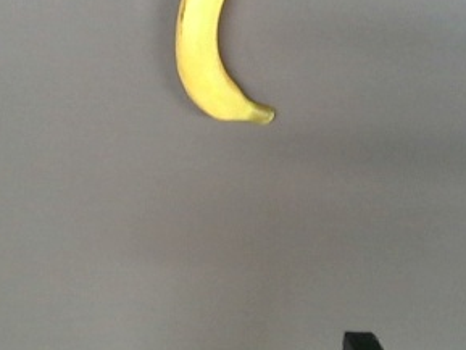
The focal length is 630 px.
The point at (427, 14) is zero inches above the tabletop.
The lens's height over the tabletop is twenty-two inches.
